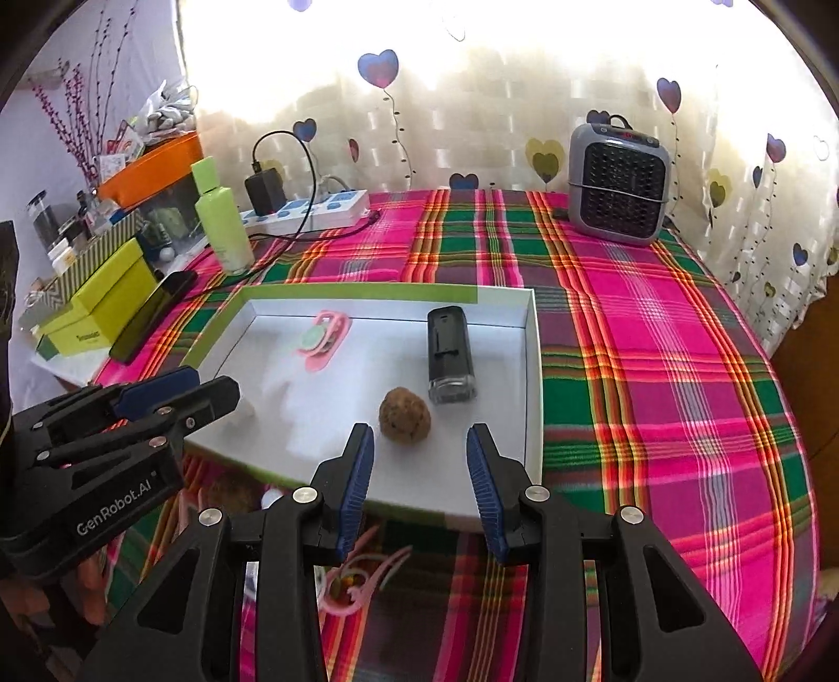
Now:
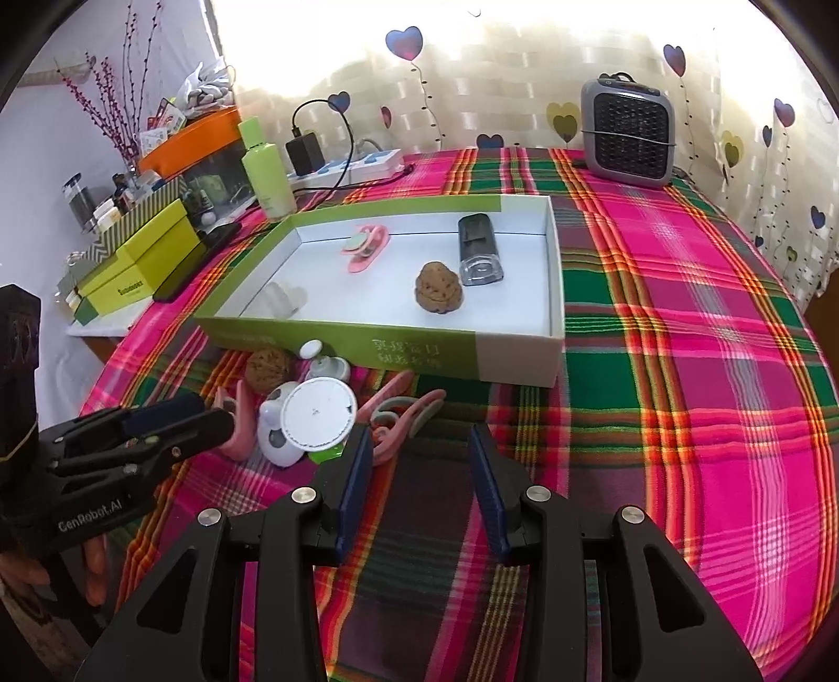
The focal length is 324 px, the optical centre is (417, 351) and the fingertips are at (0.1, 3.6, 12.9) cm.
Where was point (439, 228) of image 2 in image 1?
[407, 316]
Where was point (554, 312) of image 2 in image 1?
[532, 444]
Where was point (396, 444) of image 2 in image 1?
[367, 599]
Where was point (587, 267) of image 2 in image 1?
[569, 373]
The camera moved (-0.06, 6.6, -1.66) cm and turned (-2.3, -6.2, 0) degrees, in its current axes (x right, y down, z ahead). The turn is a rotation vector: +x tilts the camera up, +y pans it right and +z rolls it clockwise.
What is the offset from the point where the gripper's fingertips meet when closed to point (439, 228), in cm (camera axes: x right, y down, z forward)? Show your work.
Match in image 1: (407, 316)
Lens distortion: too large to triangulate
Depth ~ 25.3 cm
Right of the camera ~ 1.9 cm
Down from the camera ~ -10.1 cm
Offset = (right, down, depth) - fingertips = (1.9, -10.1, 25.3) - (0.1, 3.6, 12.9) = (1.8, -13.7, 12.4) cm
Between the fingers? no
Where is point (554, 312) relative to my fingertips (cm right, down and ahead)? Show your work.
Match in image 1: (532, 444)
Lens distortion: too large to triangulate
Depth ~ 15.4 cm
Right of the camera ~ 7.0 cm
Down from the camera ~ -2.0 cm
Offset = (right, down, depth) - fingertips = (7.0, -2.0, 15.4) - (0.1, 3.6, 12.9) = (6.9, -5.6, 2.5) cm
Between the fingers? no
